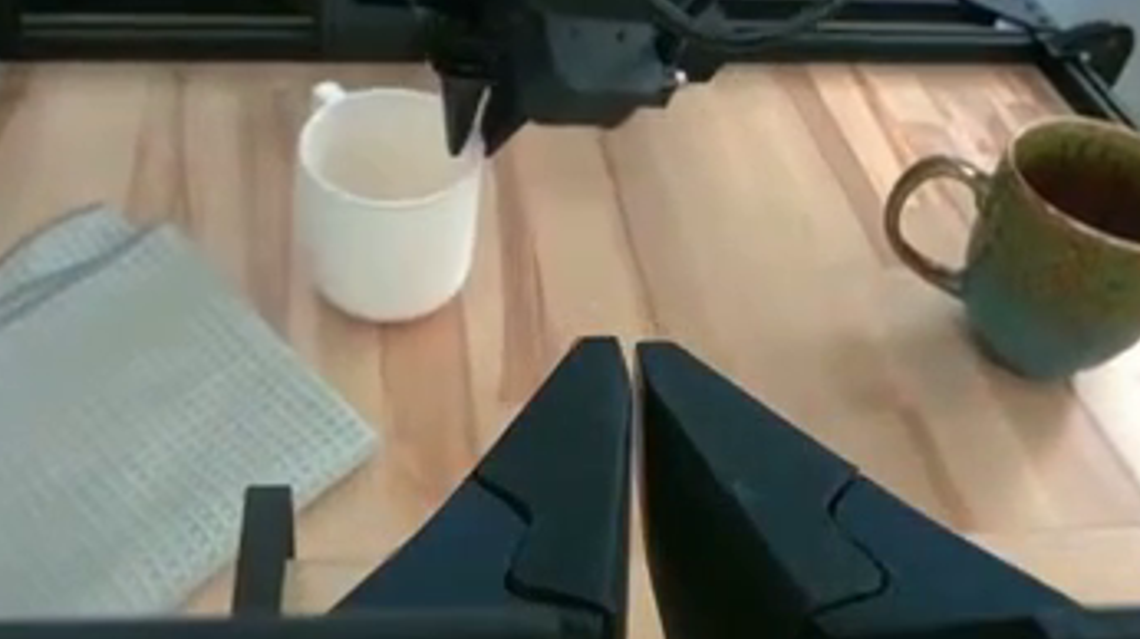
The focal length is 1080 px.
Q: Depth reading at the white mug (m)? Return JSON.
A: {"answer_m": 0.541}
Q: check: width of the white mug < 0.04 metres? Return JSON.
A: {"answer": false}
